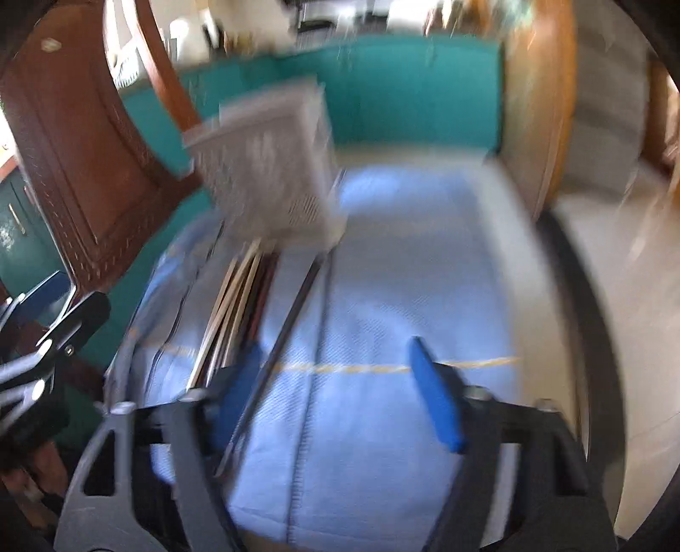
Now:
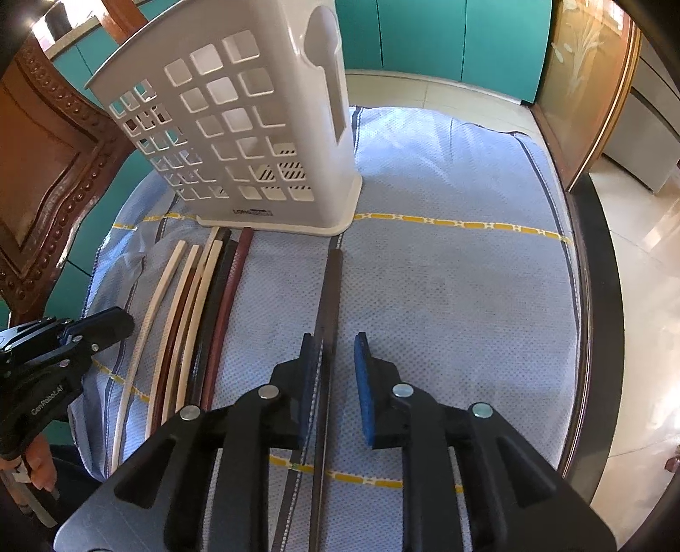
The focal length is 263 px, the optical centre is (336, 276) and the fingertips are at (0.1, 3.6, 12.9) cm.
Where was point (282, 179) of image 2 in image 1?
[301, 211]
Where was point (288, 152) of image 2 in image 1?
[304, 195]
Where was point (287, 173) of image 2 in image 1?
[303, 207]
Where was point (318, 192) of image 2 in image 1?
[321, 218]
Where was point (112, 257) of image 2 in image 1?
[165, 274]
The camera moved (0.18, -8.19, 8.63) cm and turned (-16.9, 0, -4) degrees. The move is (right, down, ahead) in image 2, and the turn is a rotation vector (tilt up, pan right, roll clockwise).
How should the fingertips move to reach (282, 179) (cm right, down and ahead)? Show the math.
Same point in image 1: (301, 211)
Lens distortion: small
Without the rotation = (301, 211) rotated by (16.9, 0, 4) degrees = (305, 117)
Shift in y = 117 - 179 = -62 px
Pixels from centre = 117 - 276 = -159 px
Depth = (focal length * move down - pixels from centre * move ahead) / shift = (263 * (-8.19) - (-159) * 8.63) / (-62) = (-2153.97 - (-1372.17)) / (-62) = -781.8 / (-62) = 12.6 cm
Right of the camera ~ -2.7 cm
Down from the camera ~ -4.9 cm
From the fingertips = (right, down, depth) - fingertips = (-2.7, -4.9, 12.6) - (0.1, 3.6, 12.9) = (-2.8, -8.5, -0.3) cm
Would the fingertips close on that exact spot? no
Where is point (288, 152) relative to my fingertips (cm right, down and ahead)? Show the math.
Same point in image 1: (304, 195)
Lens distortion: too large to triangulate
Depth ~ 11.8 cm
Right of the camera ~ -2.4 cm
Down from the camera ~ -6.1 cm
From the fingertips = (right, down, depth) - fingertips = (-2.4, -6.1, 11.8) - (0.1, 3.6, 12.9) = (-2.5, -9.7, -1.1) cm
Would the fingertips close on that exact spot? no
